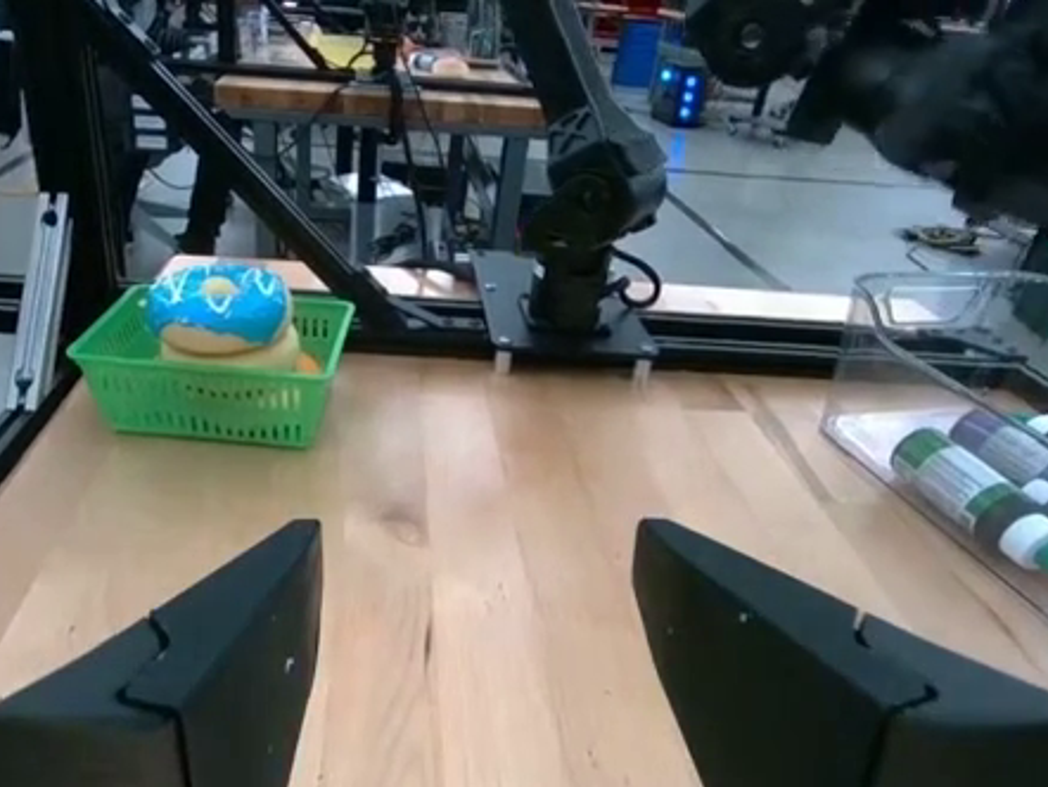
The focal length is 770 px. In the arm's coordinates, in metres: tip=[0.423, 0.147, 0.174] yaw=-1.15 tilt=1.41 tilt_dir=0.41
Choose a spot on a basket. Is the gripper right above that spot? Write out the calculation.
Basket: pixel (212, 406)
Where the gripper would land: below the image
Gap right in the image ≈ -0.119 m
Gap up in the image ≈ 0.301 m
Image right, in the arm's axes = (cos(yaw), sin(yaw)) = (cos(-1.15), sin(-1.15)) = (0.408, -0.913)
Image up, in the arm's axes = (-sin(yaw), cos(yaw)) = (0.913, 0.408)
Move = gap right × image right + gap up × image up = -0.119 × (0.408, -0.913) + 0.301 × (0.913, 0.408) = (0.226, 0.231) m
New position = tip + move = (0.423, 0.147) + (0.226, 0.231) = (0.649, 0.378) m
Distance to move = √(0.226² + 0.231²) = 0.323 m
Lined up (within 0.02 m)? 0.323 ≥ 0.02, so no
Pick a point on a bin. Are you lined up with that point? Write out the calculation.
Bin: pixel (1023, 451)
Where the gripper would land: below the image
Gap right in the image ≈ 0.306 m
Gap up in the image ≈ 0.246 m
Image right, in the arm's axes = (cos(yaw), sin(yaw)) = (cos(-1.15), sin(-1.15)) = (0.408, -0.913)
Image up, in the arm's axes = (-sin(yaw), cos(yaw)) = (0.913, 0.408)
Move = gap right × image right + gap up × image up = 0.306 × (0.408, -0.913) + 0.246 × (0.913, 0.408) = (0.349, -0.179) m
New position = tip + move = (0.423, 0.147) + (0.349, -0.179) = (0.772, -0.032) m
Distance to move = √(0.349² + (-0.179)²) = 0.392 m
Lined up (within 0.02 m)? 0.392 ≥ 0.02, so no
